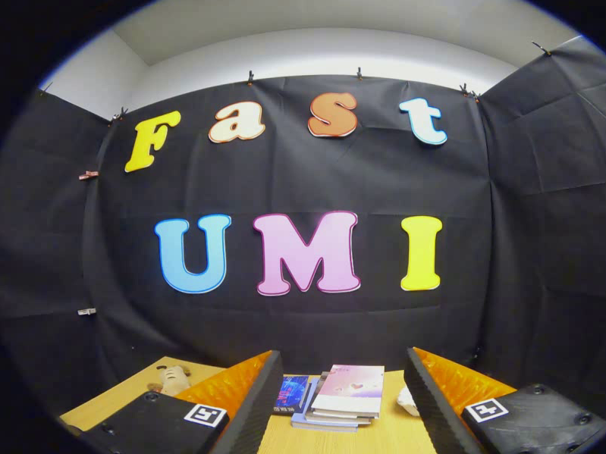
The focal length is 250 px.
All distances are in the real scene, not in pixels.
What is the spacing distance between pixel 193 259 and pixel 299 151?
0.603 m

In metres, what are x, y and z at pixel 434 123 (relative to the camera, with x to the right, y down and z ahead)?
(0.540, -0.539, 0.885)

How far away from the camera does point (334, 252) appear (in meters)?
0.847

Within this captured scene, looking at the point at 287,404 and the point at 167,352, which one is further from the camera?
the point at 167,352

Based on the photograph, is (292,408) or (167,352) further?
(167,352)

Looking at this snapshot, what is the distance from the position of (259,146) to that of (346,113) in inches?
15.05

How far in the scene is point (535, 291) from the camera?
1.829 ft

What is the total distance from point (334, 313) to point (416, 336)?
34.1 cm

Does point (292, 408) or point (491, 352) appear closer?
point (292, 408)

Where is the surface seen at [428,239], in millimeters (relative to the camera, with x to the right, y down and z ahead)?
(458, 44, 835)

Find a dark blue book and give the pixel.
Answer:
[291,393]

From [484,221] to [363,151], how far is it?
1.927ft

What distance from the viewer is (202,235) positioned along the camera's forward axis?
0.890m

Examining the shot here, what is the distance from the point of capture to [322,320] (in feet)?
2.691

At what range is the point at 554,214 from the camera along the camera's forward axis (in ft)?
1.666

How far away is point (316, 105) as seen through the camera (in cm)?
92.8

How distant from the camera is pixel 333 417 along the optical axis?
39.7 centimetres

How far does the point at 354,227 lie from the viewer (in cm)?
85.4
